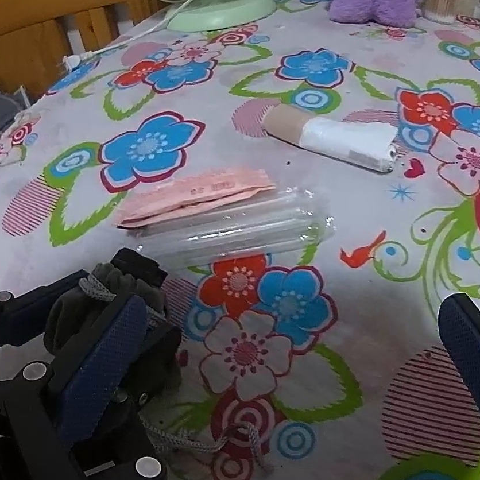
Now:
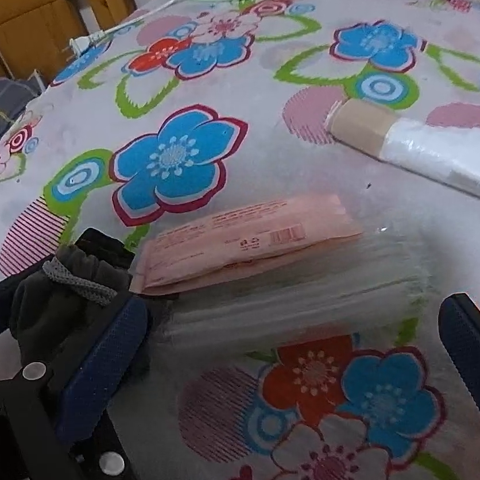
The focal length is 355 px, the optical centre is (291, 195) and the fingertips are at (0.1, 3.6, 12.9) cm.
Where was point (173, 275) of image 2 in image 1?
[142, 212]
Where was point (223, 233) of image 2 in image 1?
[179, 187]
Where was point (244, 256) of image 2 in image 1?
[192, 199]
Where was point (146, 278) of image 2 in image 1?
[124, 214]
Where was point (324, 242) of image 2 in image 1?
[248, 190]
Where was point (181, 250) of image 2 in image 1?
[150, 198]
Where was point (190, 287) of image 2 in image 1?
[154, 220]
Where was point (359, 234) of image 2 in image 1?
[275, 189]
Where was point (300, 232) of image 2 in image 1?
[232, 184]
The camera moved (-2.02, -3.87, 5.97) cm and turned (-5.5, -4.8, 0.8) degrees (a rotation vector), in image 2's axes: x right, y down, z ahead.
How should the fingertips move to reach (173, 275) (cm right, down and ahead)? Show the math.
Match in image 1: (142, 212)
Lens distortion: noticeable, but triangulation still works here
Without the rotation = (142, 212) rotated by (5.5, 4.8, -0.8) degrees = (176, 180)
Parallax in y = 180 - 275 = -95 px
Pixels from centre = 180 - 195 = -15 px
Depth = (focal length * move down - pixels from centre * move ahead) / parallax = (355 * (-3.87) - (-15) * 5.97) / (-95) = (-1373.85 - (-89.55)) / (-95) = -1284.3 / (-95) = 13.5 cm
Right of the camera ~ -4.8 cm
Down from the camera ~ 3.2 cm
From the fingertips = (right, down, depth) - fingertips = (-4.8, 3.2, 13.5) - (0.1, 3.6, 12.9) = (-4.9, -0.4, 0.6) cm
Is that point where the fingertips would close? maybe
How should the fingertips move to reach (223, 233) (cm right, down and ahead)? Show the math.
Match in image 1: (179, 187)
Lens distortion: small
Without the rotation = (179, 187) rotated by (5.5, 4.8, -0.8) degrees = (210, 155)
Parallax in y = 155 - 233 = -78 px
Pixels from centre = 155 - 195 = -40 px
Depth = (focal length * move down - pixels from centre * move ahead) / parallax = (355 * (-3.87) - (-40) * 5.97) / (-78) = (-1373.85 - (-238.8)) / (-78) = -1135.05 / (-78) = 14.6 cm
Right of the camera = (x - centre x) * depth / focal length = (223 - 291) * 14.6 / 355 = -2.8 cm
Down from the camera = (y - centre y) * depth / focal length = (233 - 195) * 14.6 / 355 = 1.6 cm
From the fingertips = (right, down, depth) - fingertips = (-2.8, 1.6, 14.6) - (0.1, 3.6, 12.9) = (-2.9, -2.0, 1.7) cm
Is that point where the fingertips would close? no
